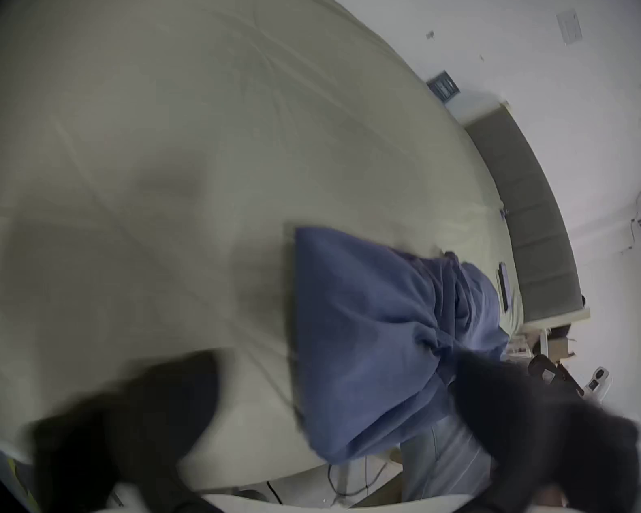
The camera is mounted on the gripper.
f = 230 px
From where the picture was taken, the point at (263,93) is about 14.7 cm away.
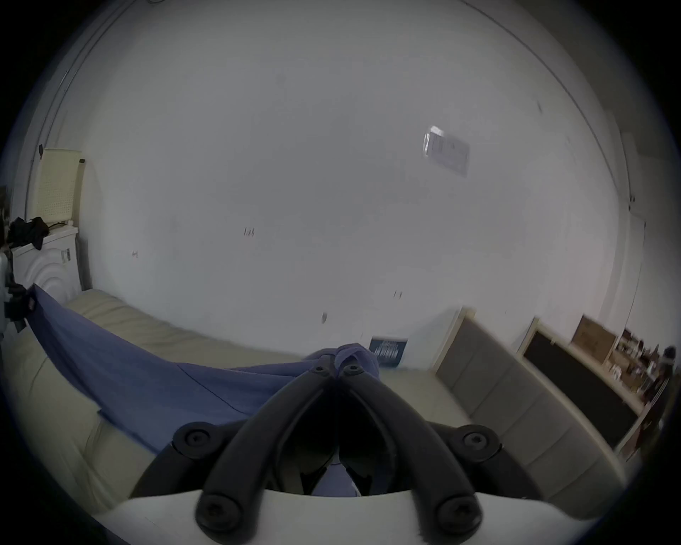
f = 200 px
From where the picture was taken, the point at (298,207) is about 66.6 cm away.
